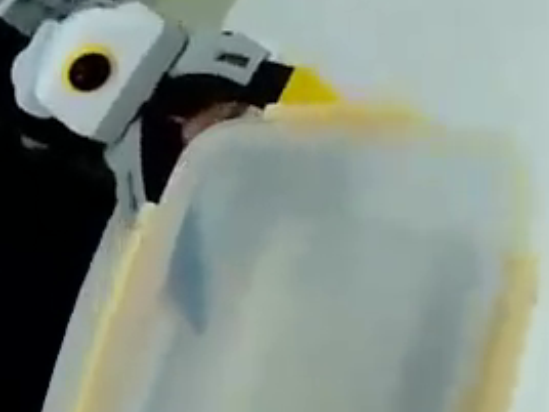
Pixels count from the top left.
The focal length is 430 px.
> Need depth of the surface at (502, 66) from the camera. Round it.
24 cm
> Need depth of the surface at (68, 60) from the camera. Round it.
21 cm
> Need depth of the surface at (101, 68) from the camera. Round it.
22 cm
> Need depth of the surface at (355, 220) from the camera. Round it.
22 cm
> Need depth of the surface at (441, 27) from the camera. Round it.
27 cm
> Need depth of the surface at (418, 232) from the camera. Round it.
20 cm
> Find the distance between the surface at (23, 15) and the camera. Round it.
309 cm
